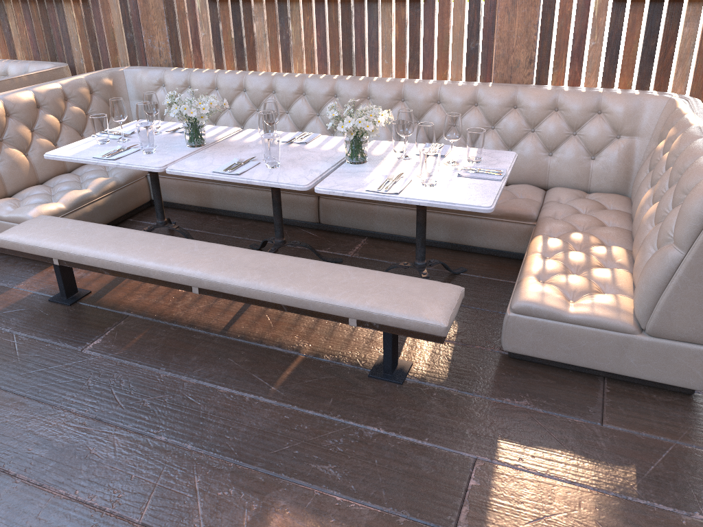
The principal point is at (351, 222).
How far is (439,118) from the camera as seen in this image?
385 centimetres

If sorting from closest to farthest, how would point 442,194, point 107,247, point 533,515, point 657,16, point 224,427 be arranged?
point 533,515 < point 224,427 < point 442,194 < point 107,247 < point 657,16

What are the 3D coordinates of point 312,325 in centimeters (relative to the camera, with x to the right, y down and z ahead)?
(-19, 49, 290)

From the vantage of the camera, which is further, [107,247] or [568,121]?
[568,121]

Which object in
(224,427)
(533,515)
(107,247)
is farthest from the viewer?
(107,247)

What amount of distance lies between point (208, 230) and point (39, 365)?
1.48m

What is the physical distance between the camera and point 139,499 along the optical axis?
1.99 m

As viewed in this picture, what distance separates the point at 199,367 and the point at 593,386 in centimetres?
164

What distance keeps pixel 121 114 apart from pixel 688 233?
2837 mm

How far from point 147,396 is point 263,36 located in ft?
9.25

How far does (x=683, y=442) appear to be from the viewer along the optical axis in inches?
84.9

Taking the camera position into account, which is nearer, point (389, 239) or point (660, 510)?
point (660, 510)

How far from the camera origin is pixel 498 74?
12.7ft

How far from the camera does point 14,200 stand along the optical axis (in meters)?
3.69

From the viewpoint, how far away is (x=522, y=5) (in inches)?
144

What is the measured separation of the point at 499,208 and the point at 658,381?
1.29m

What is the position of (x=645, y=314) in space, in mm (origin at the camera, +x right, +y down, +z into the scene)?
(1114, 349, 2301)

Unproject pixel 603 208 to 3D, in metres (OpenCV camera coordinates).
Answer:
(1.39, -0.08, 3.36)

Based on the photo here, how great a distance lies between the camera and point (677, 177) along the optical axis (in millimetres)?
2549

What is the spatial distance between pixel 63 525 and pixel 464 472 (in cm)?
130

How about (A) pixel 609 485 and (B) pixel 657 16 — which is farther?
(B) pixel 657 16

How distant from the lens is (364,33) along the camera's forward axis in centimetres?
409

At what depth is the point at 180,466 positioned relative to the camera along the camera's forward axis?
2.12 metres
